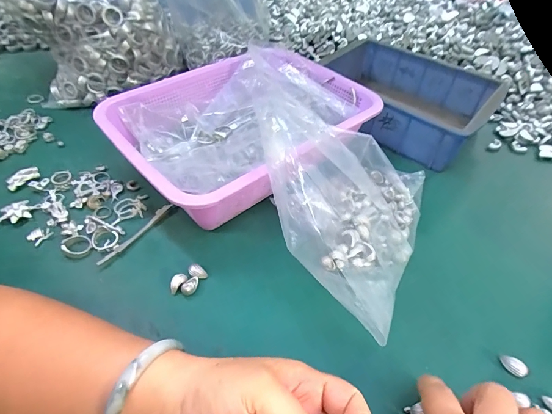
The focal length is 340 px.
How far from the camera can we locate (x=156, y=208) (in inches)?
15.77

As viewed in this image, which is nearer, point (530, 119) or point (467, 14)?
point (530, 119)

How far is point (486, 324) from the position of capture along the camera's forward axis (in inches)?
12.68

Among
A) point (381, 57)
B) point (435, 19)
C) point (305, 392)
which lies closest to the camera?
point (305, 392)

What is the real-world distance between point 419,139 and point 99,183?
16.24 inches

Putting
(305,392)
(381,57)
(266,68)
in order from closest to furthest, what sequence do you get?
(305,392) → (266,68) → (381,57)

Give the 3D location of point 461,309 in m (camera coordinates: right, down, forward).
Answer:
(0.178, 0.098, 0.330)

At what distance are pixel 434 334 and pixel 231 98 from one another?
378 mm

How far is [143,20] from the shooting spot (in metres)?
0.479

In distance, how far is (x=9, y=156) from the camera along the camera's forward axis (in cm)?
44.8

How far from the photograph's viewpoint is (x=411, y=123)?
17.90 inches

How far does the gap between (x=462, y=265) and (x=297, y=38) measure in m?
0.554

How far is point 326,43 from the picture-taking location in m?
0.692

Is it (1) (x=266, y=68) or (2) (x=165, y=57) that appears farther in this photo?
(2) (x=165, y=57)

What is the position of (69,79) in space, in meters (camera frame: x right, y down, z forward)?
(-0.309, -0.192, 0.515)

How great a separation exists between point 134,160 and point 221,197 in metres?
0.100

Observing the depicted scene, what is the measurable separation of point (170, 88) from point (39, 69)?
335mm

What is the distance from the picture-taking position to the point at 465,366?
0.953 ft

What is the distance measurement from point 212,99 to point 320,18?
1.415ft

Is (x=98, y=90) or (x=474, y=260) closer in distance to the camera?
(x=474, y=260)

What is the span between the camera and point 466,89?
0.530 meters

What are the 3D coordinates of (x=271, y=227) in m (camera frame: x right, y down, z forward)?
(-0.005, 0.023, 0.389)

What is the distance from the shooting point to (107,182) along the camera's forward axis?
0.423 metres
